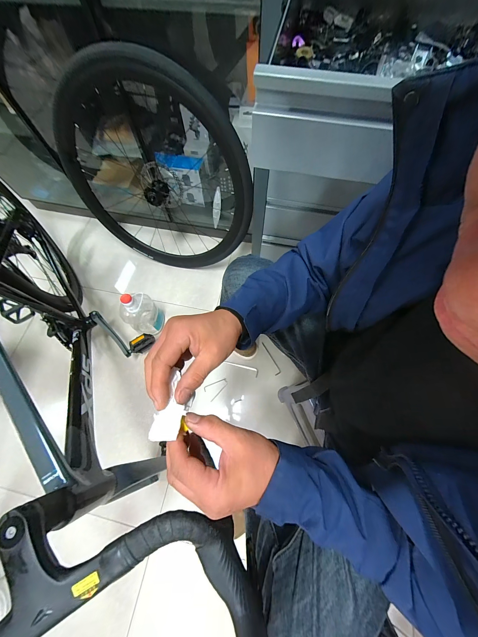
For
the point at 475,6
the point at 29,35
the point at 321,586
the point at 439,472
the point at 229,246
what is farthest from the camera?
the point at 29,35

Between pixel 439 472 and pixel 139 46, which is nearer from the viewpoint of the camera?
pixel 439 472

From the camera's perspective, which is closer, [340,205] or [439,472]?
[439,472]

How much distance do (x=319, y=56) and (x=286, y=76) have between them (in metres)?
0.27

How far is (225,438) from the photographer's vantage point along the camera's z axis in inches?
10.16

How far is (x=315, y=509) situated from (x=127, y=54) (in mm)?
910

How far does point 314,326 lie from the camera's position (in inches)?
19.44

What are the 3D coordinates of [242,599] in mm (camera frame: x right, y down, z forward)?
(4, 340, 284)

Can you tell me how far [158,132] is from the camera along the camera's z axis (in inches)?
40.53

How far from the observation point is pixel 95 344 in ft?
3.10

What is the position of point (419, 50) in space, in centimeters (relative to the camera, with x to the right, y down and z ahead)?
(30.9, -45.8, 40.0)

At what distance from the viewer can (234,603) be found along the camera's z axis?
11.15 inches

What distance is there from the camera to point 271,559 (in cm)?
39.6

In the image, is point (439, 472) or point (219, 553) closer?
point (439, 472)

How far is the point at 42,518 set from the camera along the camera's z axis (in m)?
0.32

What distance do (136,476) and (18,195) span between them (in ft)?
4.36

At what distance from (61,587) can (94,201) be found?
1055mm

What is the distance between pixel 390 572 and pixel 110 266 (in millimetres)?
1265

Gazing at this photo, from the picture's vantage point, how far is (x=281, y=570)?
37.1 centimetres

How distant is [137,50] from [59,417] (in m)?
1.20

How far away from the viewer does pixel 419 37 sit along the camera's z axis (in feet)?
1.31

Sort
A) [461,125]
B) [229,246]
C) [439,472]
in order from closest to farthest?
[461,125] → [439,472] → [229,246]

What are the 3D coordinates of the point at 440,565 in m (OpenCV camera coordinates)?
(0.146, 0.180, 0.171)
